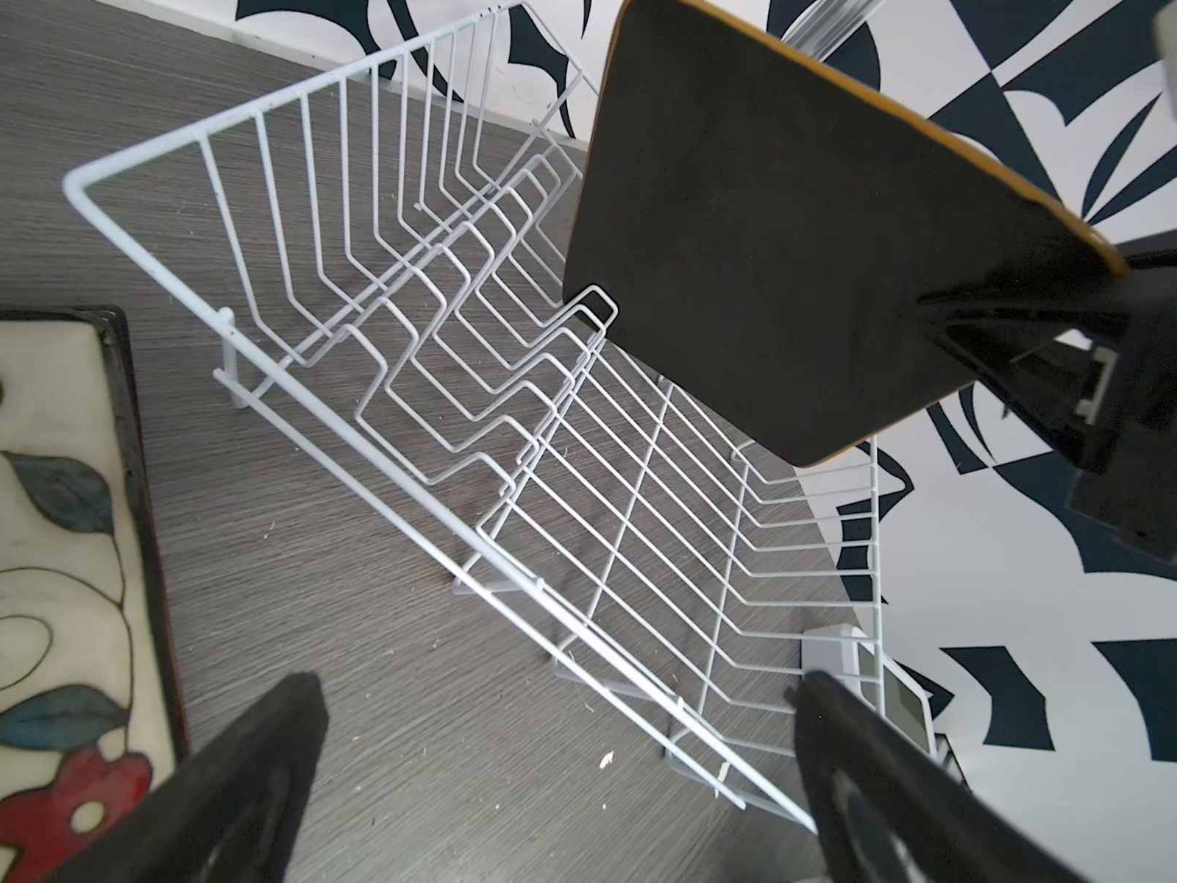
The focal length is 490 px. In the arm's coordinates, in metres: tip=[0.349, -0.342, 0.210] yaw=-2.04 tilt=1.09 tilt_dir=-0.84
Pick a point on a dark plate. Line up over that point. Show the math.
Dark plate: at (783, 229)
Spot straight below the gripper: (309, 715)
Gap right in the image ≈ 0.122 m
Gap up in the image ≈ 0.184 m
Image right, in the arm's axes = (cos(yaw), sin(yaw)) = (cos(-2.04), sin(-2.04)) = (-0.452, -0.892)
Image up, in the arm's axes = (-sin(yaw), cos(yaw)) = (0.892, -0.452)
Move = gap right · image right + gap up · image up = 0.122 · (-0.452, -0.892) + 0.184 · (0.892, -0.452) = (0.109, -0.192) m
New position = tip + move = (0.349, -0.342) + (0.109, -0.192) = (0.458, -0.534) m
Distance to move = √(0.109² + (-0.192)²) = 0.221 m
Already lined up (within 0.02 m)? 0.221 ≥ 0.02, so no
